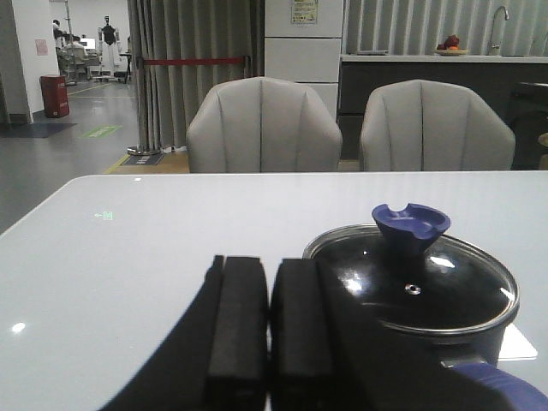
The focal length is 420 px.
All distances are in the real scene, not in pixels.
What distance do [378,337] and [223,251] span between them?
508 millimetres

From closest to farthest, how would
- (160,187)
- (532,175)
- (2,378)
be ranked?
(2,378), (160,187), (532,175)

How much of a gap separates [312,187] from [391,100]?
688 mm

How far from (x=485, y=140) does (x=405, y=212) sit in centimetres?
112.6

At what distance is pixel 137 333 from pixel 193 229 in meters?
0.240

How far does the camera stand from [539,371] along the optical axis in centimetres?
36.8

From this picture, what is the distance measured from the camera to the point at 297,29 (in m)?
3.123

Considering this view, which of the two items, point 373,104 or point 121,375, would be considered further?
point 373,104

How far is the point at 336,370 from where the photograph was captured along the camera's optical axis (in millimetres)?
78

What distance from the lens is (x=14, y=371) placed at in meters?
0.363

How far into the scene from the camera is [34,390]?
0.344 m

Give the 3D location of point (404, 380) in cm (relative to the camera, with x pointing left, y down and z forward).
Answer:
(-2.0, 3.0, 6.6)

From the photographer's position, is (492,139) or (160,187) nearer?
(160,187)

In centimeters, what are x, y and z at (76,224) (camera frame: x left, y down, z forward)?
(30.4, 5.9, 64.8)

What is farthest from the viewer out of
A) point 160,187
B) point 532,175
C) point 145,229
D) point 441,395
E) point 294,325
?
point 532,175

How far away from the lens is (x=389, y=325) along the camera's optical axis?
28.3 cm

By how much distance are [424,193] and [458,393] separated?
79.6 cm

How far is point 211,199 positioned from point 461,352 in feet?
1.801

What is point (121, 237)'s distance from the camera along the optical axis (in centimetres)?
61.0

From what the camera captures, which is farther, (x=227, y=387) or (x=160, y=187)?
(x=160, y=187)

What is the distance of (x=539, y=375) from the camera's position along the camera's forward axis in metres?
0.364

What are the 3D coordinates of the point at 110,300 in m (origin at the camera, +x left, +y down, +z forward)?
(0.180, 0.125, 0.464)

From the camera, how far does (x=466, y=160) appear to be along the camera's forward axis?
4.492ft
